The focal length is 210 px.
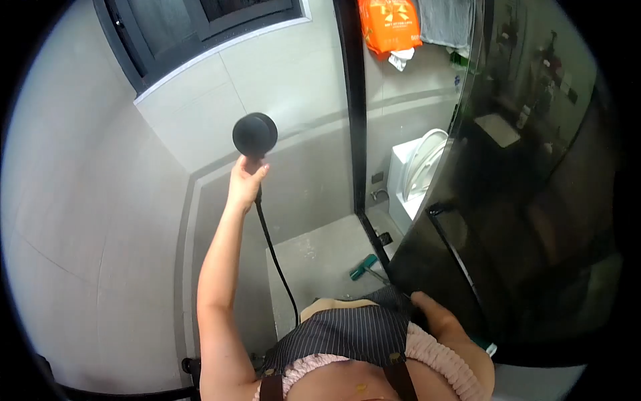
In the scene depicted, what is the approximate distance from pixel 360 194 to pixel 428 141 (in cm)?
63.5

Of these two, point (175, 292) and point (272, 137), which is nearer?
point (272, 137)

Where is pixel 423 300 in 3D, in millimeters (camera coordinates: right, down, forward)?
(361, 317, 573)

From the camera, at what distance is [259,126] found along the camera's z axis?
351 mm

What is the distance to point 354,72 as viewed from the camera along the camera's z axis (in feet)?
2.233

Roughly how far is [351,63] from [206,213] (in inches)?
35.79

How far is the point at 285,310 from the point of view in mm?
1364

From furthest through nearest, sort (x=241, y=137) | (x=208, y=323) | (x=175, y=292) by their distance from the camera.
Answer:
(x=175, y=292) > (x=241, y=137) > (x=208, y=323)

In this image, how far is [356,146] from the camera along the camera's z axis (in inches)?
41.19

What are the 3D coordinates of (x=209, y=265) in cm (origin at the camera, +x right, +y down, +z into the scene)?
(-20.8, 11.5, 35.0)

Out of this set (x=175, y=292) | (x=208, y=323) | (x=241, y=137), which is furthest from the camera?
(x=175, y=292)

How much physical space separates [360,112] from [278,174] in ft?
1.716

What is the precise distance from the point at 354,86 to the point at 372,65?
12.7cm

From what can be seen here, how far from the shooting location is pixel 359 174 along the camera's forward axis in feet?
4.067

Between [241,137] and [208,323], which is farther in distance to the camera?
[241,137]

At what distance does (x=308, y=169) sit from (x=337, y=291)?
0.925m

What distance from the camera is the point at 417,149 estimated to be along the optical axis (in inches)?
37.45

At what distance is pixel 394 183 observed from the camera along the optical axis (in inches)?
49.76

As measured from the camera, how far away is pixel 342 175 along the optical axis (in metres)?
1.224

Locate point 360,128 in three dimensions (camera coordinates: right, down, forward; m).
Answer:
(0.217, -0.380, 0.940)

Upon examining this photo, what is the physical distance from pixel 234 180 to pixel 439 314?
60.4 centimetres

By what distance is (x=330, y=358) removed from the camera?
0.829 ft
